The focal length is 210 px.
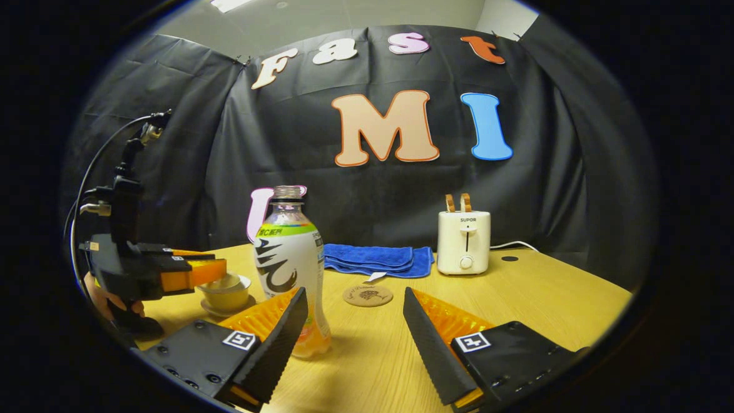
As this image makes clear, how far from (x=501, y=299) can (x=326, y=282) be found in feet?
1.278

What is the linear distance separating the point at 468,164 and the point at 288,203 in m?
0.626

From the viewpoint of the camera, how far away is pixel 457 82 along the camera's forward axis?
576 millimetres

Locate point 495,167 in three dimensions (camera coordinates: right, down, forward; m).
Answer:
(0.443, -0.151, 0.569)

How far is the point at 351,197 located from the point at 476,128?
0.544 metres

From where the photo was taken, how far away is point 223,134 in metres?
0.882

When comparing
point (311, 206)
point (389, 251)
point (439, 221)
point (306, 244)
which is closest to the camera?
point (306, 244)

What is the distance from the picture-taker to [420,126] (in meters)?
0.638

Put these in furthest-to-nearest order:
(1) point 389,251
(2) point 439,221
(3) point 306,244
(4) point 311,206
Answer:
1. (4) point 311,206
2. (1) point 389,251
3. (2) point 439,221
4. (3) point 306,244

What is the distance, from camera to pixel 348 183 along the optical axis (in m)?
0.736

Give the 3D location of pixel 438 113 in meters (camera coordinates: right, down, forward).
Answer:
(0.262, -0.378, 0.614)

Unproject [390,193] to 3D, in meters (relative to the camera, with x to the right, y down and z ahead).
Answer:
(0.085, -0.051, 0.700)

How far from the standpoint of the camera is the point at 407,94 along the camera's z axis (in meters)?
0.638

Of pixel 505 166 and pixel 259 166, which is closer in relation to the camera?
pixel 505 166

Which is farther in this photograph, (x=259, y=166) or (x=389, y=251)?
(x=259, y=166)

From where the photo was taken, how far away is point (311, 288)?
6.03 inches

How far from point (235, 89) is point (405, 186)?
52.48 inches

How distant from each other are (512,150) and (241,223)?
49.08 inches

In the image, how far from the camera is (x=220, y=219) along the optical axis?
0.892m

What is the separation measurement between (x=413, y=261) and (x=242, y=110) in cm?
124.2

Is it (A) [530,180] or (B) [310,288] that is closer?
(B) [310,288]

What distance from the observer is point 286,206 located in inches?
6.36

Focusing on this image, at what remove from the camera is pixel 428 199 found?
66.3cm
